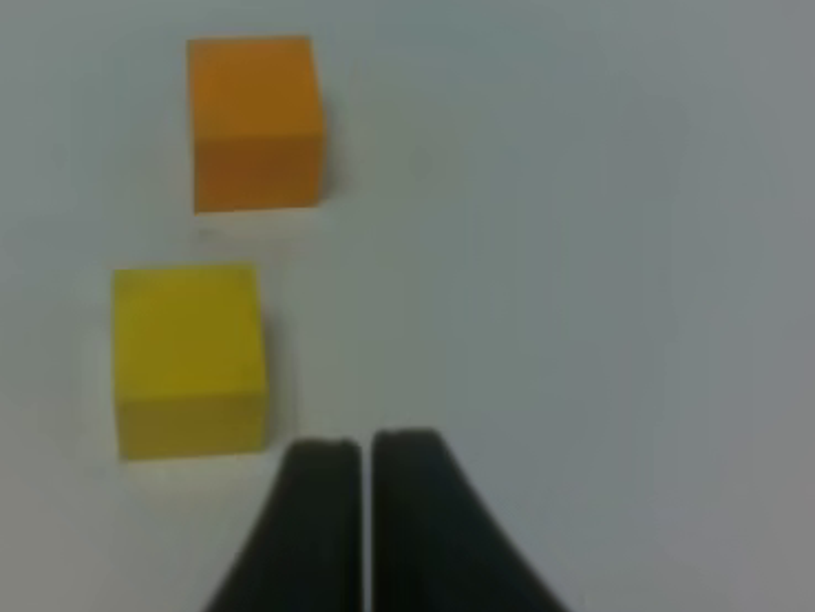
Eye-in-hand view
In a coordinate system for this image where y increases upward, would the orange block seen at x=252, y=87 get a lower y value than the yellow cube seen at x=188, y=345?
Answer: no
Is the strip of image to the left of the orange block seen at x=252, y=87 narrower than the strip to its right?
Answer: yes
